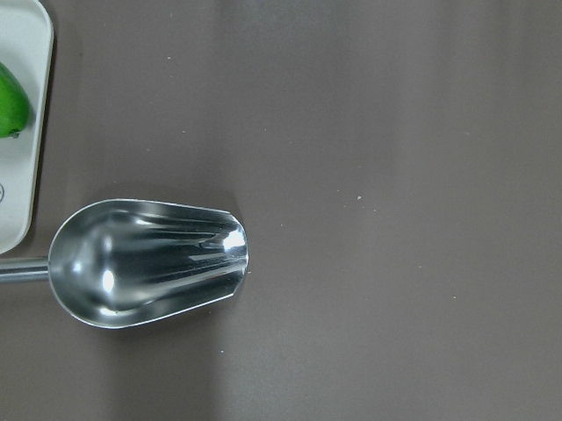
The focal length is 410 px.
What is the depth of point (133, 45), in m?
0.345
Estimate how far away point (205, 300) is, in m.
0.328
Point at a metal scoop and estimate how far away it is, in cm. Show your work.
Pixel: (129, 262)
Endpoints: (123, 199), (123, 327)
Span in pixels = 327 − 199 = 128 px
Real span ≈ 9.8 cm
Distance = focal length × real span / span in pixels = 410 × 9.8 / 128 = 31.4 cm
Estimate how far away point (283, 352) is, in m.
0.350
